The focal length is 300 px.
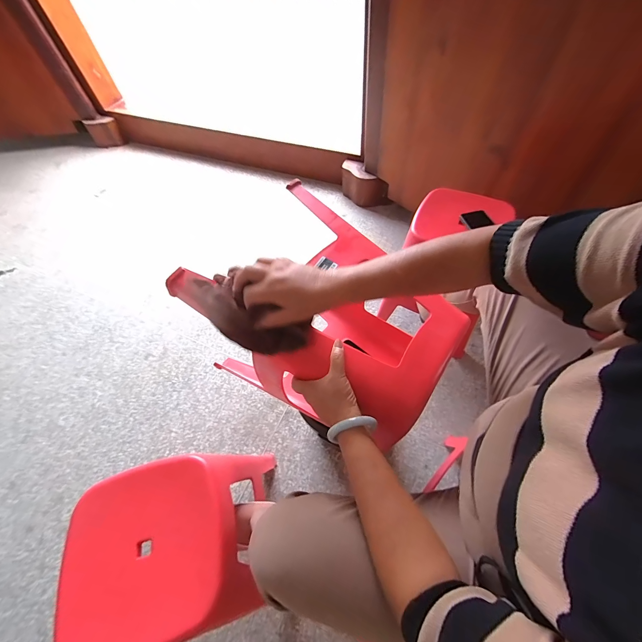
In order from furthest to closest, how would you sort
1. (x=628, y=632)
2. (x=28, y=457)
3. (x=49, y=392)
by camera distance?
1. (x=49, y=392)
2. (x=28, y=457)
3. (x=628, y=632)

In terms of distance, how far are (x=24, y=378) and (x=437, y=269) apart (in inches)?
65.73

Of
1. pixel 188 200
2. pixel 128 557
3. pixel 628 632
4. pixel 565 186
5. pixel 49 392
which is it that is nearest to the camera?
pixel 628 632

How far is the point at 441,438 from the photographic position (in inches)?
40.59

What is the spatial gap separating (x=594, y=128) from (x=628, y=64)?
0.27 m

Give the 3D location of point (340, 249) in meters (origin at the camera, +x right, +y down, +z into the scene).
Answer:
(0.038, -0.139, 0.588)

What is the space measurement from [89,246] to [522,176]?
235.8cm

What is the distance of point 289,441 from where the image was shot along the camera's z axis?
1.08m

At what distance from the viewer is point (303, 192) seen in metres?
0.67

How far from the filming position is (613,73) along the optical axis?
100.5 cm

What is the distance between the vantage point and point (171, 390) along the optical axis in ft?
3.96

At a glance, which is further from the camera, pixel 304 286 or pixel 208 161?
pixel 208 161

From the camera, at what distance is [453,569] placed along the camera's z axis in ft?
1.08

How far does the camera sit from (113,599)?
1.683 ft

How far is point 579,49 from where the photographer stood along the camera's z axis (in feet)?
3.00

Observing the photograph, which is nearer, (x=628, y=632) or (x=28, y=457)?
(x=628, y=632)

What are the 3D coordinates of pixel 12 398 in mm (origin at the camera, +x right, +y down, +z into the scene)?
(-1241, 311, 1223)

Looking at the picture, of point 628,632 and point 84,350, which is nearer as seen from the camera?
point 628,632

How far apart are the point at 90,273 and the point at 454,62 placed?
1.91 metres

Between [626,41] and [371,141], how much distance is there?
0.92m

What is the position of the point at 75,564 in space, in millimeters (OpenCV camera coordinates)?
(-428, 423, 530)

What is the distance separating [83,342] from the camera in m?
1.35

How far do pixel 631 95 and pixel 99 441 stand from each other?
2.27 m
